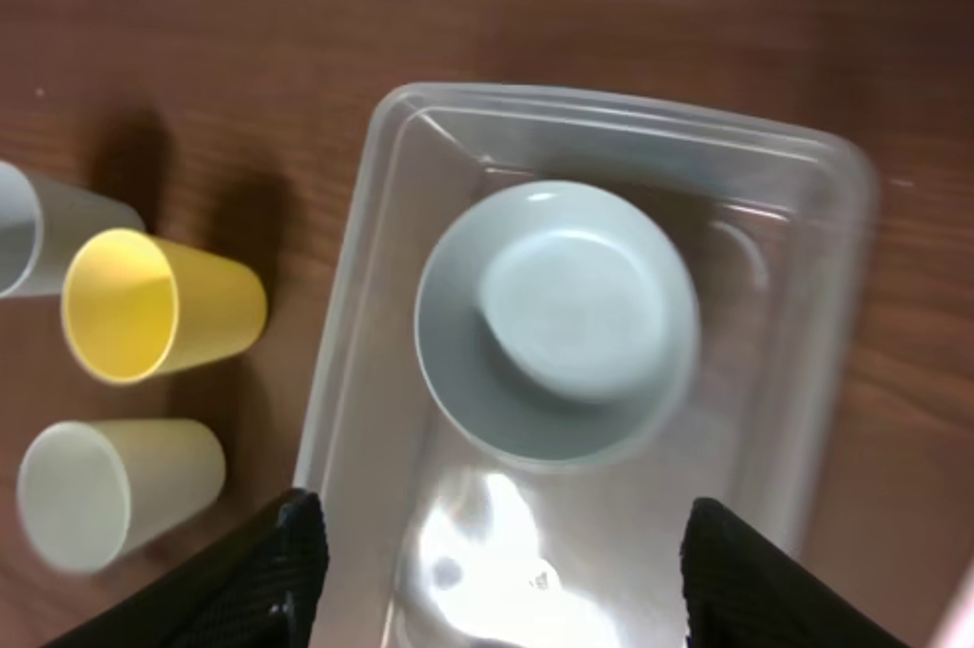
is the pale round plastic cup seen at (117, 475) down or up from the yellow cup seen at (153, 324) in the frame
A) down B) up
A)
Would you say the pale round plastic cup seen at (117, 475) is narrower than 100 millimeters?
A) Yes B) No
A)
Pick right or left: which way should the yellow cup seen at (153, 324) move to be centred horizontally in this photo?
A) left B) right
B)
